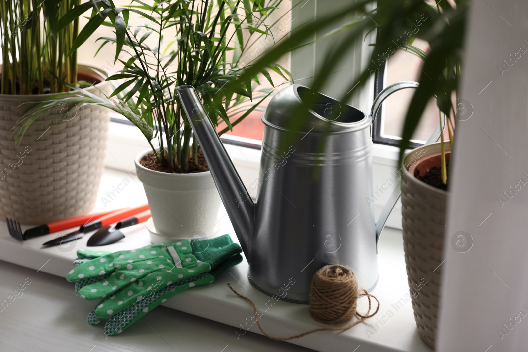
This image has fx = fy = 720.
<question>I'd like the distance from the camera to the watering can spout.
(A) 90cm
(B) 51cm</question>
<answer>(A) 90cm</answer>
<question>For my depth test, please say which of the white textured flower pot @ <179, 202> and the metal watering can is the farther object.
(A) the metal watering can
(B) the white textured flower pot</question>
<answer>(B) the white textured flower pot</answer>
<question>Please report the distance between the lens and the pair of gardening gloves.
(A) 144cm
(B) 217cm
(C) 95cm</question>
<answer>(C) 95cm</answer>
